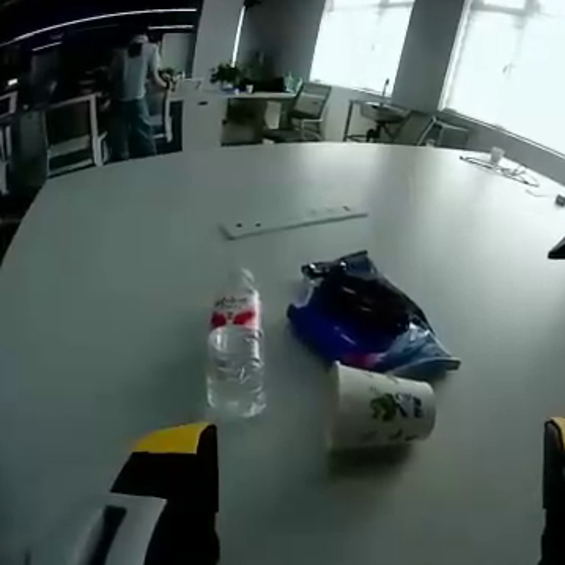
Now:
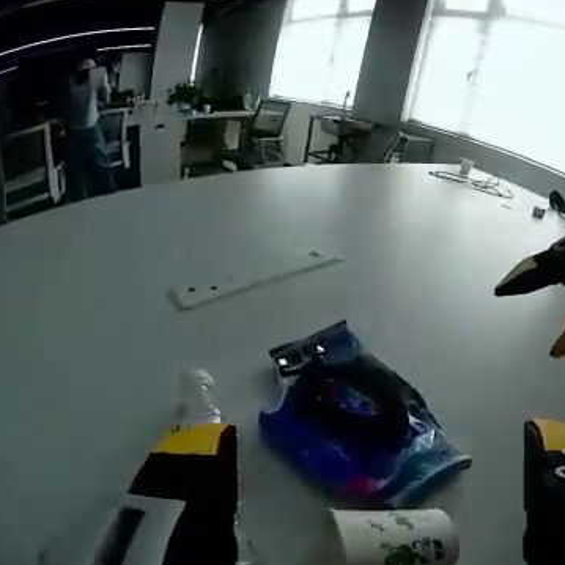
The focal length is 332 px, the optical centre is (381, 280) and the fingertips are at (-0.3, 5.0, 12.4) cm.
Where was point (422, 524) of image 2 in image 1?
[407, 384]
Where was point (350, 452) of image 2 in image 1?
[357, 338]
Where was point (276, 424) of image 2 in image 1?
[301, 315]
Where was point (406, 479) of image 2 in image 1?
[400, 362]
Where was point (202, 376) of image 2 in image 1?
[245, 273]
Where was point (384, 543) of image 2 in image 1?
[372, 388]
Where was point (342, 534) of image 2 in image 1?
[339, 376]
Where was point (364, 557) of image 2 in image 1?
[353, 398]
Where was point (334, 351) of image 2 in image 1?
[354, 271]
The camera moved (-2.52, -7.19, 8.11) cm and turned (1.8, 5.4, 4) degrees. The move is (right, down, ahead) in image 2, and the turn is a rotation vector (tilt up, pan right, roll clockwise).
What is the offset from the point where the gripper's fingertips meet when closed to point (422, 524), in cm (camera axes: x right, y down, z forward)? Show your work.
Match in image 1: (407, 384)
Lens distortion: too large to triangulate
Depth: about 17.7 cm
Right of the camera: about 2.8 cm
Down from the camera: about 16.3 cm
Offset = (right, down, depth) - fingertips = (2.8, 16.3, 17.7) - (-0.3, 5.0, 12.4) = (3.1, 11.3, 5.3) cm
Between the fingers? no
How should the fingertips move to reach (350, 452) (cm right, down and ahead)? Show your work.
Match in image 1: (357, 338)
Lens distortion: too large to triangulate
Depth: about 24.4 cm
Right of the camera: about -2.5 cm
Down from the camera: about 14.0 cm
Offset = (right, down, depth) - fingertips = (-2.5, 14.0, 24.4) - (-0.3, 5.0, 12.4) = (-2.2, 9.0, 12.0) cm
Between the fingers? no
